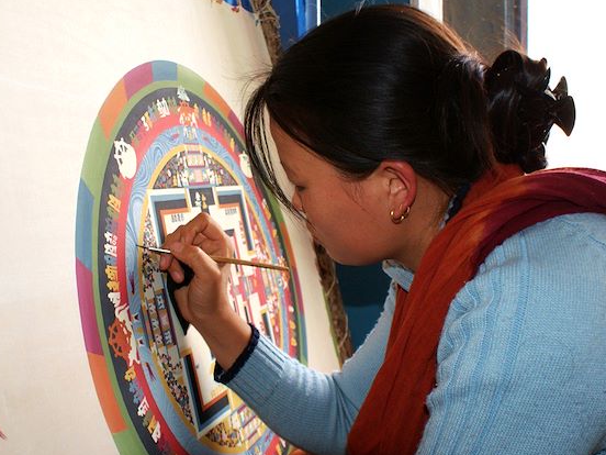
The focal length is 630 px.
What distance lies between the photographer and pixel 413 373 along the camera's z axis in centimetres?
73

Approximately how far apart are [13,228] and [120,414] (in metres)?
0.26

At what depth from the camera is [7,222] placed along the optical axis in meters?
0.58

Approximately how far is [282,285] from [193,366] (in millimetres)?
344

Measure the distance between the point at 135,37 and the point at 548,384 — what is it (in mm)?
652

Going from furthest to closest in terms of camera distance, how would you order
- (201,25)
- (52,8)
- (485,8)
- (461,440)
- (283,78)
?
1. (485,8)
2. (201,25)
3. (283,78)
4. (52,8)
5. (461,440)

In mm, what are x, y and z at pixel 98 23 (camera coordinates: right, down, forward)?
(-249, -247, 762)

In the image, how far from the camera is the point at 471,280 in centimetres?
62

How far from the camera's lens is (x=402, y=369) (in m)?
0.75

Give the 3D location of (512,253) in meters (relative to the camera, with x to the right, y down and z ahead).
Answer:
(0.20, 0.03, 0.62)

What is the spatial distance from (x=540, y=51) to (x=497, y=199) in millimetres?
1479

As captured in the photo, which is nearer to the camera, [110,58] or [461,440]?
[461,440]

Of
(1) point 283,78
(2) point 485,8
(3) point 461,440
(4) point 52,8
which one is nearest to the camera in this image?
(3) point 461,440

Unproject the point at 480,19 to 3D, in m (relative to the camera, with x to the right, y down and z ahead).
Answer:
(0.50, -0.59, 1.85)

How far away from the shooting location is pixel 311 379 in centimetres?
105

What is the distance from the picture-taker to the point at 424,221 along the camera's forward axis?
0.86 m

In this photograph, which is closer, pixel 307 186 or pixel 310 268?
pixel 307 186

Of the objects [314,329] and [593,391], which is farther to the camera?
[314,329]

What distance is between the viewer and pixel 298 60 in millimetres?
811

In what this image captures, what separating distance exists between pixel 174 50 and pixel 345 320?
75 centimetres

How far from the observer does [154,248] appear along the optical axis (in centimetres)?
82

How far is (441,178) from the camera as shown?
2.67ft

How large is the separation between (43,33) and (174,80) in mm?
270
